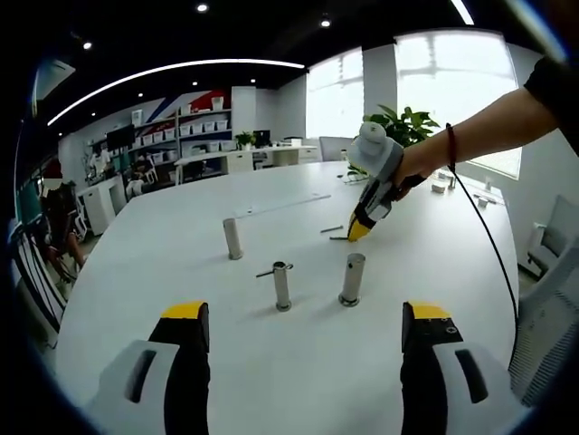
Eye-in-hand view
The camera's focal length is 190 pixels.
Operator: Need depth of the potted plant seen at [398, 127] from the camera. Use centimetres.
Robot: 71 centimetres
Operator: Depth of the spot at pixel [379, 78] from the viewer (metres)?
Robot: 2.14 metres
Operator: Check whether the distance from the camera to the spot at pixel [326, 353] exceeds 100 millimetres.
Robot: Yes
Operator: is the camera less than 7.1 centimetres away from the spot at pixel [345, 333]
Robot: No
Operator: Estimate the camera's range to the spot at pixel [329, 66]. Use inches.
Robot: 119 inches
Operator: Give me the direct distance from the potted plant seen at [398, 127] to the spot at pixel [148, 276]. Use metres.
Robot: 0.98 metres
